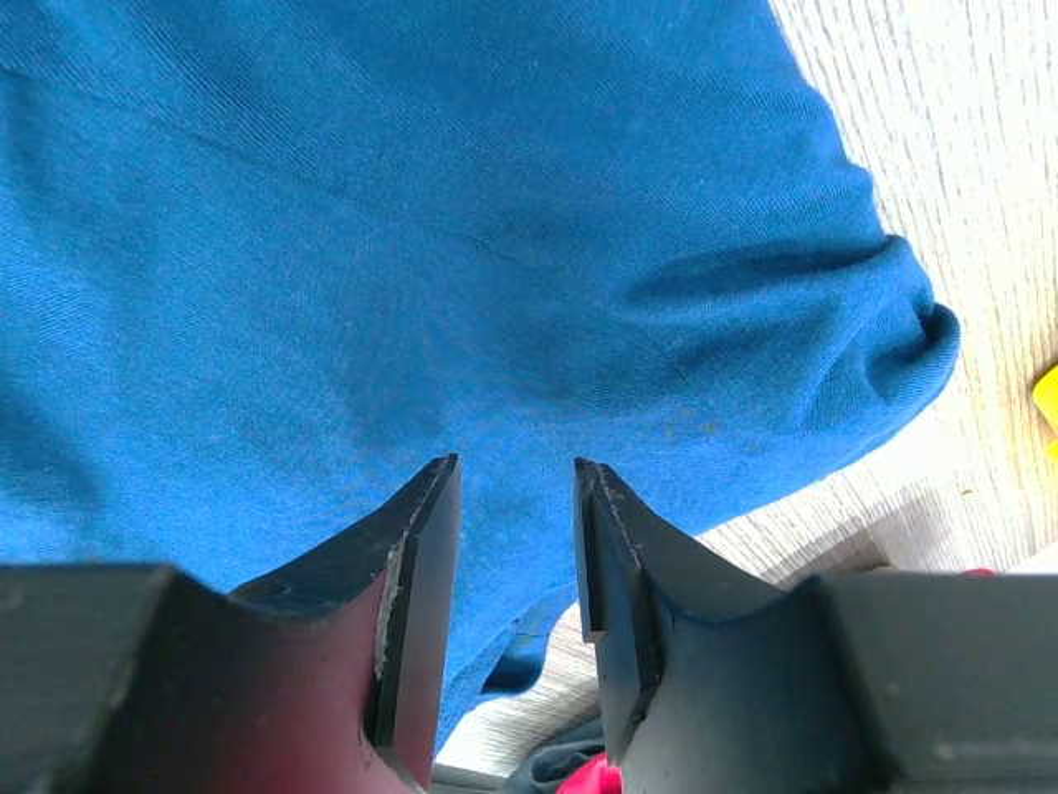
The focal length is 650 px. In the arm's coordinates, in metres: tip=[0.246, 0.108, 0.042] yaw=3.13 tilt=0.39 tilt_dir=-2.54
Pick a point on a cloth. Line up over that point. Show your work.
Cloth: at (328, 243)
Going straight down, the gripper lands at: (499, 430)
Gap right in the picture: about -0.032 m
Gap up in the picture: about 0.055 m
Picture right, in the arm's axes = (cos(yaw), sin(yaw)) = (cos(3.13), sin(3.13)) = (-1.000, 0.012)
Picture up, in the arm's axes = (-sin(yaw), cos(yaw)) = (-0.012, -1.000)
Move = gap right * picture right + gap up * picture up = -0.032 * (-1.000, 0.012) + 0.055 * (-0.012, -1.000) = (0.031, -0.055) m
New position = tip + move = (0.246, 0.108) + (0.031, -0.055) = (0.277, 0.053) m
Length of the move = sqrt(0.031^2 + (-0.055)^2) = 0.063 m
Already lined up (within 0.02 m)? 0.063 >= 0.02, so no
